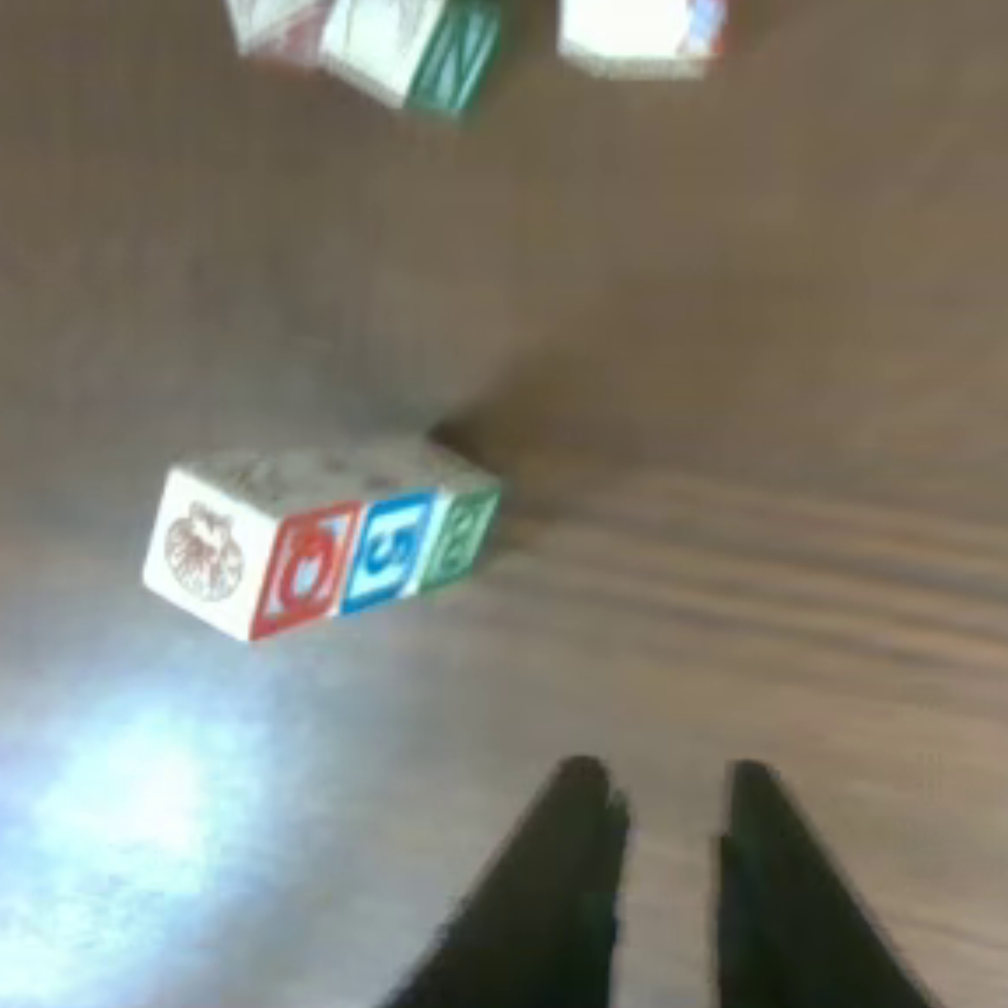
How wide must the gripper open to fit around the striped block at (306, 537) in m? About 0.039 metres.
Estimate the distance from the camera to the striped block at (306, 537). Report lengths in m. About 0.247 metres.
